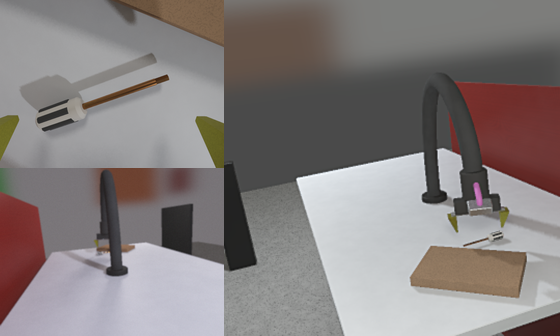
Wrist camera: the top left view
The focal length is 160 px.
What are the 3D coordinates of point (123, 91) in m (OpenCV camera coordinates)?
(0.010, 0.006, 0.124)

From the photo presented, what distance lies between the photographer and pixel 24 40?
11.9 centimetres

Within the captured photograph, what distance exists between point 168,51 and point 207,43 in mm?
30

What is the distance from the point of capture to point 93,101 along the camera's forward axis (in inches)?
5.06

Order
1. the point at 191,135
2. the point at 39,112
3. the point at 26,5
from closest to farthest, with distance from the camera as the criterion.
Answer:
1. the point at 26,5
2. the point at 39,112
3. the point at 191,135

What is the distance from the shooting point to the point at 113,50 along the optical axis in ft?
0.399

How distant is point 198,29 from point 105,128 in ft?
0.382

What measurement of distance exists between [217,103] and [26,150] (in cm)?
20.1

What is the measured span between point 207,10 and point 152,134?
0.390ft

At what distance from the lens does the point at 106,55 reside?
123 millimetres

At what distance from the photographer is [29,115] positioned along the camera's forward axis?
0.492ft

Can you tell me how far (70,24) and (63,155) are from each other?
0.461ft

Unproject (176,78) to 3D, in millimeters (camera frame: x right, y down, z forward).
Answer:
(54, -5, 132)

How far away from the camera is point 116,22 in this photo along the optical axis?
0.113m

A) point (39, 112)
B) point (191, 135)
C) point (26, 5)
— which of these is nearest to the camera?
point (26, 5)

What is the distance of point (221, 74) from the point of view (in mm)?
130

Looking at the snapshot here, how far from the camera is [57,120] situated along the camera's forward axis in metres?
0.127

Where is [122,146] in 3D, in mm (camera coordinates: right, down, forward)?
(11, 68, 168)

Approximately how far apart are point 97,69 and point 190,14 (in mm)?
74

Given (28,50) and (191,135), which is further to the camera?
(191,135)

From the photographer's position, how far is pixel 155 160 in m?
0.177

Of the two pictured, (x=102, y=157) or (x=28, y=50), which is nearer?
(x=28, y=50)
